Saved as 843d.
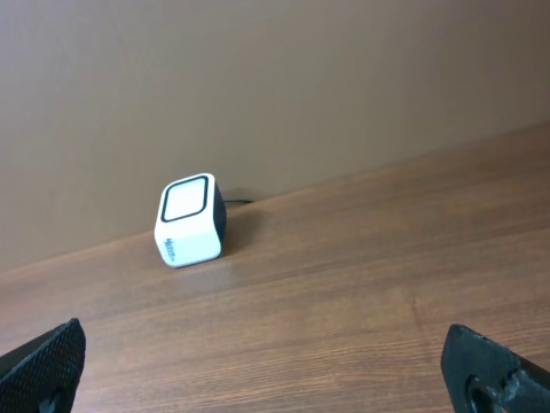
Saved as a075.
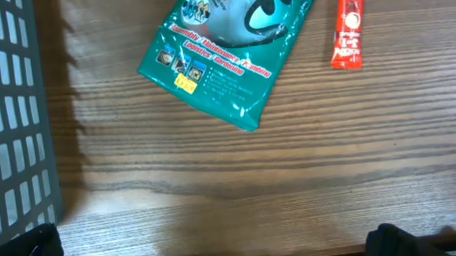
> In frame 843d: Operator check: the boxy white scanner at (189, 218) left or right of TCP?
left
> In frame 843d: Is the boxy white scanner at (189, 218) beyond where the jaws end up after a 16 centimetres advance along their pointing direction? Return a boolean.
true
